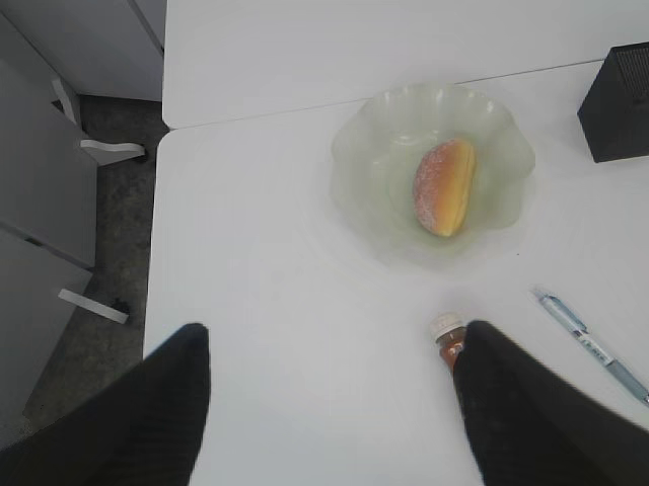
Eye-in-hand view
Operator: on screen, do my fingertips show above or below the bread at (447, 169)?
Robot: below
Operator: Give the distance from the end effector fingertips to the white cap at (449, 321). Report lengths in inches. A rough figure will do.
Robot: 15 in
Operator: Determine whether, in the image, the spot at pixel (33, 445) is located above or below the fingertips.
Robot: below
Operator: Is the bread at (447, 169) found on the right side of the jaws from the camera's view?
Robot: yep
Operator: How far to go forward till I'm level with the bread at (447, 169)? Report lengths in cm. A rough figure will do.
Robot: 42 cm
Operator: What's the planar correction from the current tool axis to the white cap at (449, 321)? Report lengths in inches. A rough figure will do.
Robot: right: 5 in and down: 7 in
